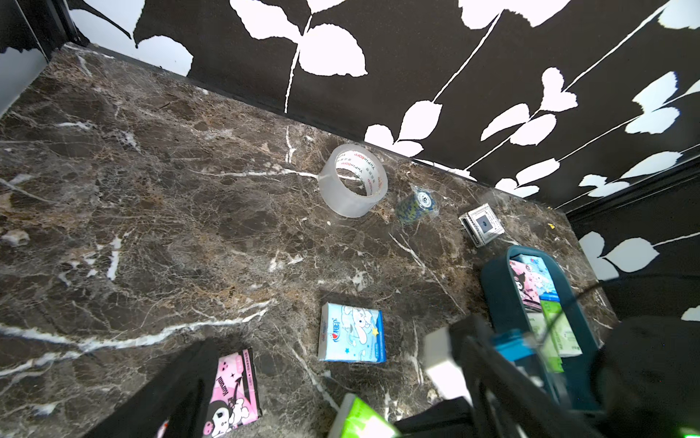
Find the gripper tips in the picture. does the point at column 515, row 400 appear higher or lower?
lower
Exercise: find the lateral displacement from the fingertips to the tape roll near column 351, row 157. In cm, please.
1.2 centimetres right
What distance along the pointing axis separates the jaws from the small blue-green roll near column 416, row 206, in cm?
about 28.5 centimetres
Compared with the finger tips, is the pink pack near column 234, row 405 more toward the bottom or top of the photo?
bottom
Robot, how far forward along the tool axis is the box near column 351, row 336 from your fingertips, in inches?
about 4.7 inches
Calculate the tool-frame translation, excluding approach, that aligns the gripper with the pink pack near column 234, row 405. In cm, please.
9.0 centimetres left / 13.5 centimetres down
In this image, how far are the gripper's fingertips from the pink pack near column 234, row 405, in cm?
about 16.9 centimetres
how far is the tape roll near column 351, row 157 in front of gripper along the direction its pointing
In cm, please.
about 32.4 centimetres
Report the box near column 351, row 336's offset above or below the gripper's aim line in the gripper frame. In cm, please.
14.7 centimetres down
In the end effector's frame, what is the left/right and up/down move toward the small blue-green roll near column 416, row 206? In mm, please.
114 millimetres right / 77 millimetres down
